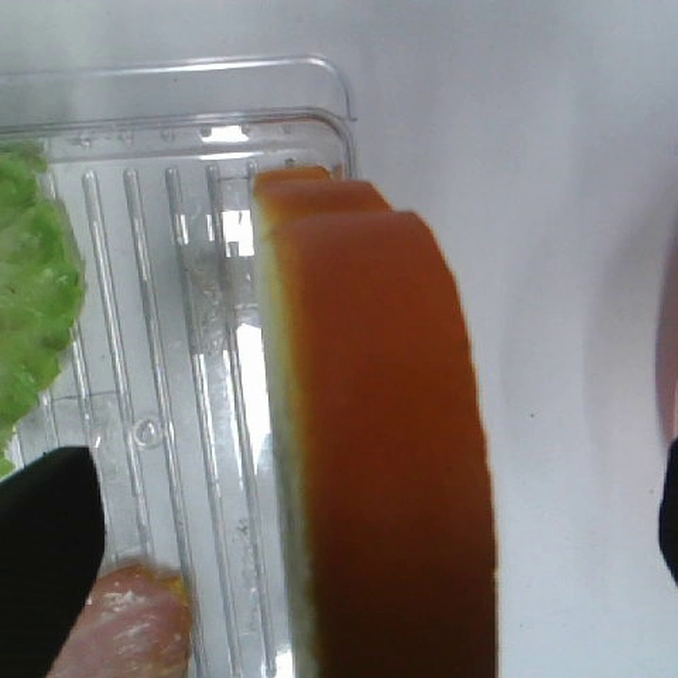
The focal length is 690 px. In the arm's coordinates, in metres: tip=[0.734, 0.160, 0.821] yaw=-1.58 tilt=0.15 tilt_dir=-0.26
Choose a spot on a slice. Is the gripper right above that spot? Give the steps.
Slice: pixel (379, 438)
Going straight down, the gripper lands at: (364, 347)
Gap right in the image ≈ -0.003 m
Gap up in the image ≈ 0.029 m (measured in the arm's xy plane; from this camera angle, the point appears below the landing spot)
Image right, in the arm's axes = (cos(yaw), sin(yaw)) = (cos(-1.58), sin(-1.58)) = (-0.009, -1.000)
Image up, in the arm's axes = (-sin(yaw), cos(yaw)) = (1.000, -0.009)
Move = gap right × image right + gap up × image up = -0.003 × (-0.009, -1.000) + 0.029 × (1.000, -0.009) = (0.029, 0.003) m
Goal = tip + move = (0.734, 0.160) + (0.029, 0.003) = (0.763, 0.163) m
Length of the move = √(0.029² + 0.003²) = 0.029 m
Lined up (within 0.02 m)? 0.029 ≥ 0.02, so no
